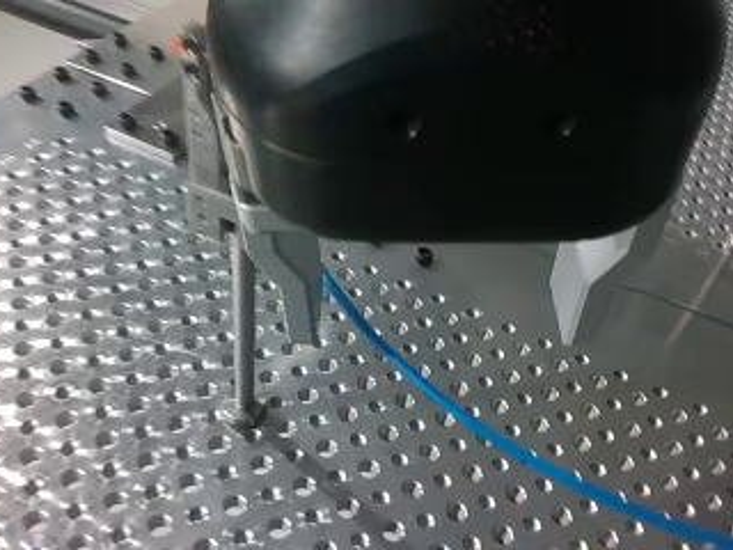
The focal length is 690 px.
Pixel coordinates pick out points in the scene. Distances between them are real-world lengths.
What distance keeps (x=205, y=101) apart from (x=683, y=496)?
25.7 cm

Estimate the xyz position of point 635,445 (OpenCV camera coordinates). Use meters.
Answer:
(0.124, 0.079, 0.317)

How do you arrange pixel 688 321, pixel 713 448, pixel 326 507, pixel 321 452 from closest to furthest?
1. pixel 326 507
2. pixel 321 452
3. pixel 713 448
4. pixel 688 321

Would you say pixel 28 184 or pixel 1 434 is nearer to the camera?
pixel 1 434

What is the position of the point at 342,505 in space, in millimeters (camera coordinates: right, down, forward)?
(-10, 94, 282)

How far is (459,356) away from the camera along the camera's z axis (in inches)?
13.42

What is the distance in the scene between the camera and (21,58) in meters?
0.576

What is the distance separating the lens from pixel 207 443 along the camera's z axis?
29.2 centimetres

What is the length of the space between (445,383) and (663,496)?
10.7 cm

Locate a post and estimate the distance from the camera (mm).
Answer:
[241,333], 265 mm

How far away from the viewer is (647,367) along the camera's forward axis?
13.84 inches

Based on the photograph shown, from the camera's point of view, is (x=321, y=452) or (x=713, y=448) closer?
(x=321, y=452)

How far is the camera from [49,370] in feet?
1.012

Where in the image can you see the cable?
[434, 397]

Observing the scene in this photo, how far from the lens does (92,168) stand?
16.16 inches

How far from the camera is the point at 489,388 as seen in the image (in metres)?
0.329

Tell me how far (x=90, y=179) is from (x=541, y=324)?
0.862 ft

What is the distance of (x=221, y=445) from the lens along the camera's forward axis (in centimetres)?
29.7

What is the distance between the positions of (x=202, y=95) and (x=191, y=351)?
0.515 ft
